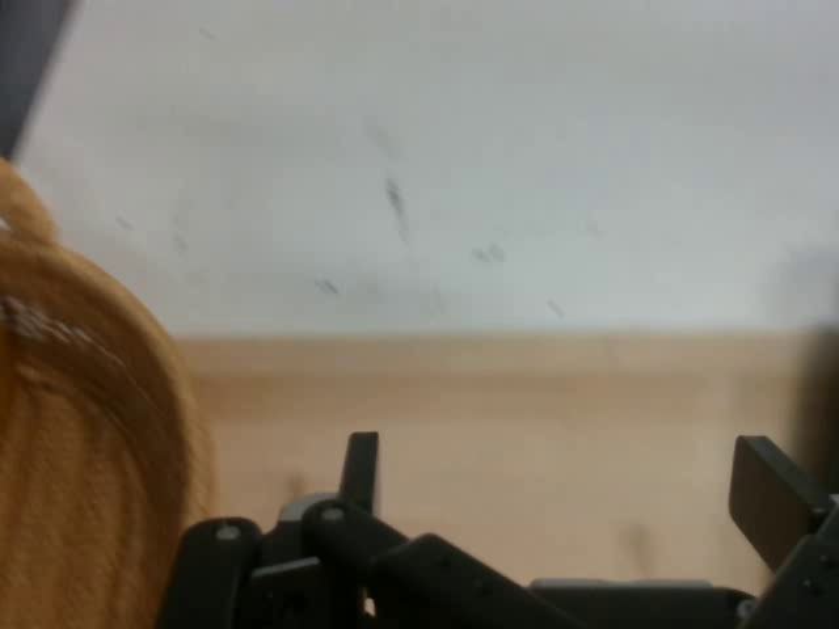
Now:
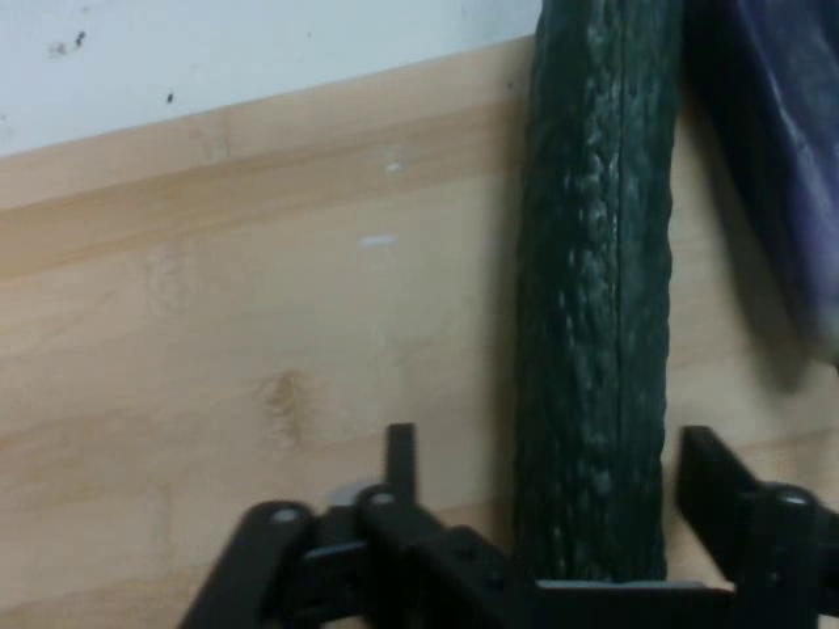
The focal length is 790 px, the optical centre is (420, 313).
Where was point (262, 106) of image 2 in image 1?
[651, 331]
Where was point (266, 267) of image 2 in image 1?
[645, 440]
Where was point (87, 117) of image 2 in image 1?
[521, 306]
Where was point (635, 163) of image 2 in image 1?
out of view
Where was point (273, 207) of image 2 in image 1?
[652, 401]
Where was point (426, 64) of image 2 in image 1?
[764, 326]
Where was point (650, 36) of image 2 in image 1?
out of view
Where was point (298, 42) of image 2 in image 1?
[667, 285]
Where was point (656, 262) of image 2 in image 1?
out of view
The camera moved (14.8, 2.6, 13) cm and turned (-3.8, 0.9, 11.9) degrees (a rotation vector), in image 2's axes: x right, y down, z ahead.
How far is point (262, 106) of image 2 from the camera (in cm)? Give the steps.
In image 1: (651, 331)
Lens distortion: small
Corrected for the turn = (651, 331) rotated by (3.8, -0.9, -11.9) degrees = (632, 232)
Disparity in x = 632 - 262 = 370 px
Pixels from centre = 632 - 420 = 212 px
Depth = (focal length × move right - pixels from centre × move ahead) / disparity = (790 × 14.8 - 212 × 13) / 370 = (11692 - 2756) / 370 = 8936 / 370 = 24.2 cm
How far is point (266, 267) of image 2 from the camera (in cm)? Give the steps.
In image 1: (645, 440)
Lens distortion: small
Corrected for the turn = (645, 440) rotated by (3.8, -0.9, -11.9) degrees = (646, 340)
Disparity in x = 646 - 266 = 380 px
Pixels from centre = 646 - 420 = 226 px
Depth = (focal length × move right - pixels from centre × move ahead) / disparity = (790 × 14.8 - 226 × 13) / 380 = (11692 - 2938) / 380 = 8754 / 380 = 23.0 cm
